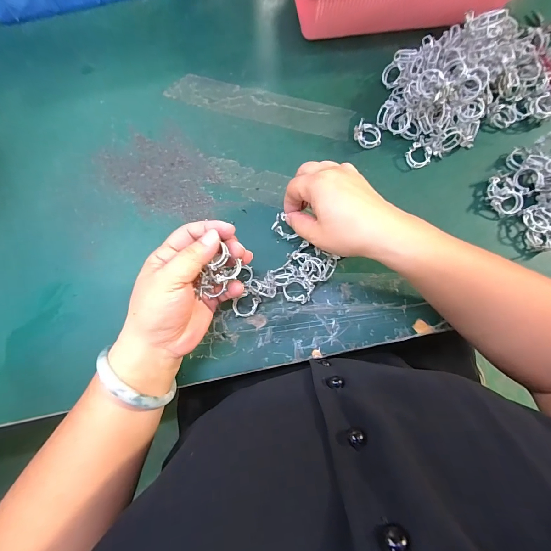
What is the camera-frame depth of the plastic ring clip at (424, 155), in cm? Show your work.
Edges: (404, 154), (432, 154)
Real span across the view ≈ 3.2 cm
Span in pixels = 432 - 404 = 28 px
Focal length ≈ 300 px
Distance from the camera = focal length · real span / span in pixels = 300 · 3.2 / 28 = 34.3 cm
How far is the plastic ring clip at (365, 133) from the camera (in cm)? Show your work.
Edges: (363, 118), (363, 148)
Real span across the view ≈ 3.5 cm
Span in pixels = 148 - 118 = 30 px
Distance from the camera = focal length · real span / span in pixels = 300 · 3.5 / 30 = 35.0 cm
